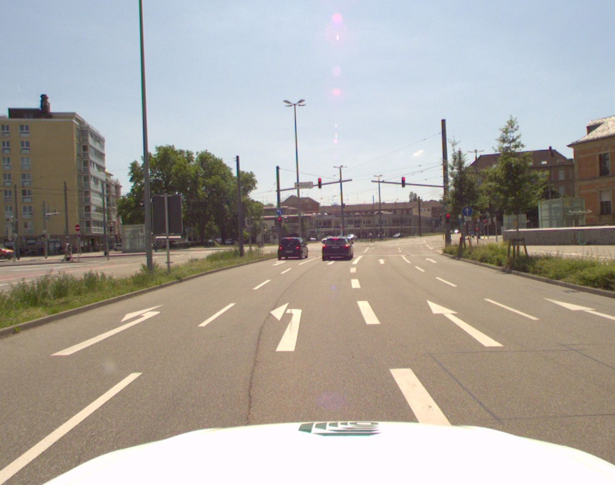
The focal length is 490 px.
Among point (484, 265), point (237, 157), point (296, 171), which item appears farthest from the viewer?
point (296, 171)

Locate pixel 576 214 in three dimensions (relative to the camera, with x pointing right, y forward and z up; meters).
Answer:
(26.89, 47.26, 2.70)

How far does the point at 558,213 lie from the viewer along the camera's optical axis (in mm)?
47729

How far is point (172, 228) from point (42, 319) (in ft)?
37.4

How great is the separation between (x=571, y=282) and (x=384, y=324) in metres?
7.99

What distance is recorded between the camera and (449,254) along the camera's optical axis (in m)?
32.6

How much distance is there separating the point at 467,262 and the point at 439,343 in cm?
1974

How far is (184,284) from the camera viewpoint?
16.6 meters

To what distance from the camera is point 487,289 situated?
13.4 m

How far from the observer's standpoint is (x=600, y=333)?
7.25 meters

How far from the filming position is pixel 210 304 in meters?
11.5

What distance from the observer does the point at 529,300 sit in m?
11.1

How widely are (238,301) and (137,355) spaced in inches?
209

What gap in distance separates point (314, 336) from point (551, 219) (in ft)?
157

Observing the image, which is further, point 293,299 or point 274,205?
point 274,205

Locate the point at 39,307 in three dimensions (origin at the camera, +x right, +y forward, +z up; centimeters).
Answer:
(-603, 1142, -147)

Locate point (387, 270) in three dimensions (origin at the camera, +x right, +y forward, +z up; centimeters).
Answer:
(356, 2135, -121)

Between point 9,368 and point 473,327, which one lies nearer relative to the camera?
point 9,368

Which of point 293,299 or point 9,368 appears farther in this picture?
point 293,299

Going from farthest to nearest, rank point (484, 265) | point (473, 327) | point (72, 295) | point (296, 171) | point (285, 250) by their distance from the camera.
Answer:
point (296, 171), point (285, 250), point (484, 265), point (72, 295), point (473, 327)

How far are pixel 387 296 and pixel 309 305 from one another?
7.47ft

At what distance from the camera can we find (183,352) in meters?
6.73

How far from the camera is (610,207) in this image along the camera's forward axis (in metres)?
52.3
